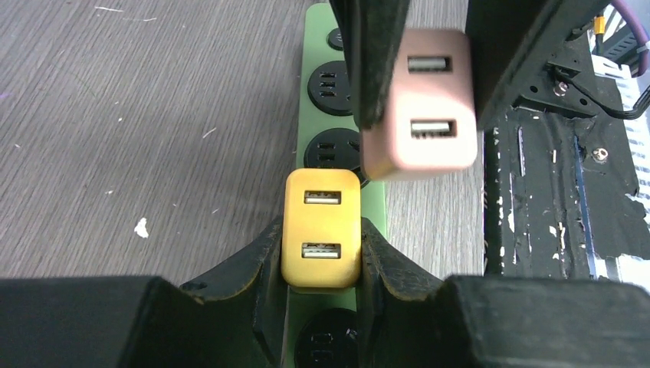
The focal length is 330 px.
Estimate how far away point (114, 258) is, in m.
0.163
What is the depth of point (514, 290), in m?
0.034
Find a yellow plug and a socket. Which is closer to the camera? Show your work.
Yellow plug: at (321, 229), depth ≈ 10.7 cm
Socket: at (328, 84), depth ≈ 18.2 cm
Depths: 10.7 < 18.2
Closer: yellow plug
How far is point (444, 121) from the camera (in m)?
0.087
